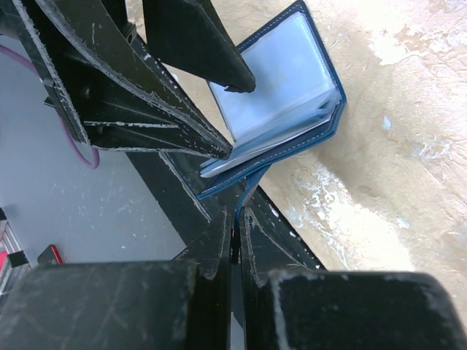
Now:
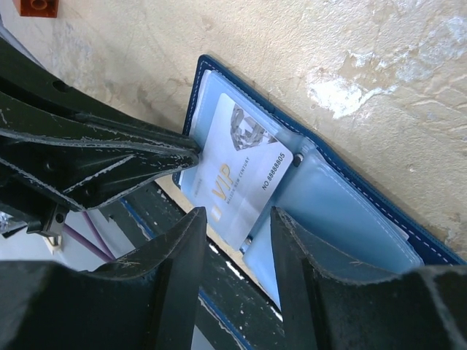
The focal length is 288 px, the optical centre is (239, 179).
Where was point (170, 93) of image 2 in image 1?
[241, 16]
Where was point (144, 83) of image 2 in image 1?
[214, 0]
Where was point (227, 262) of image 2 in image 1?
hidden
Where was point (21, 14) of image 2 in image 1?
out of view
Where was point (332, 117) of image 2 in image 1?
[379, 63]
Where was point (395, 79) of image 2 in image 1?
[429, 48]
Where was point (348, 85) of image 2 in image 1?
[398, 45]
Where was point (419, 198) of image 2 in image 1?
[416, 123]
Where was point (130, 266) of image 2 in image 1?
on the gripper
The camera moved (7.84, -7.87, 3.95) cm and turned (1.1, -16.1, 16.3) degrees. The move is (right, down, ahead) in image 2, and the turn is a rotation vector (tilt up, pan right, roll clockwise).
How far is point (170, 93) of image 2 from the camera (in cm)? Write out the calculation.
Match in image 1: (241, 16)
Lens distortion: small
Corrected for the turn = (241, 16) rotated by (-1.1, 16.1, -16.3) degrees = (276, 15)
Shift in x = 276 - 170 = 106 px
Pixels from centre = 276 - 239 = 37 px
Depth = (focal length * move right - pixels from centre * move ahead) / shift = (288 * 7.84 - 37 * 3.95) / 106 = (2257.92 - 146.15) / 106 = 2111.77 / 106 = 19.9 cm
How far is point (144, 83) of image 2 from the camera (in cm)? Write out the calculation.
Match in image 1: (214, 0)
Lens distortion: small
Corrected for the turn = (214, 0) rotated by (-1.1, 16.1, -16.3) degrees = (246, 12)
Shift in x = 246 - 144 = 102 px
Pixels from centre = 246 - 239 = 7 px
Depth = (focal length * move right - pixels from centre * move ahead) / shift = (288 * 7.84 - 7 * 3.95) / 102 = (2257.92 - 27.65) / 102 = 2230.27 / 102 = 21.9 cm
